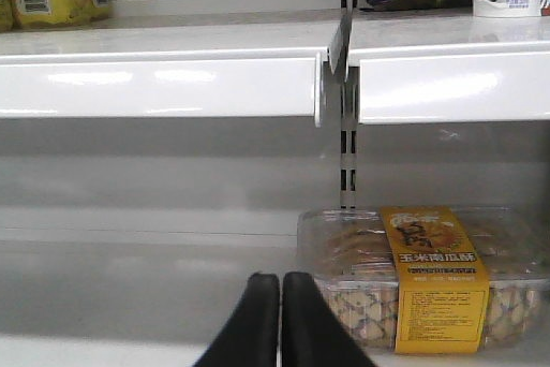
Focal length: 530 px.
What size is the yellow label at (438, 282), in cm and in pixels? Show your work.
Real size ≈ 15.0 cm
Edges: (430, 207), (446, 352)
Size in the image = √((446 − 430)² + (352 − 207)²) = 146 px
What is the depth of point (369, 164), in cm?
63.5
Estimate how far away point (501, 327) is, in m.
0.46
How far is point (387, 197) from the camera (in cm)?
64.5
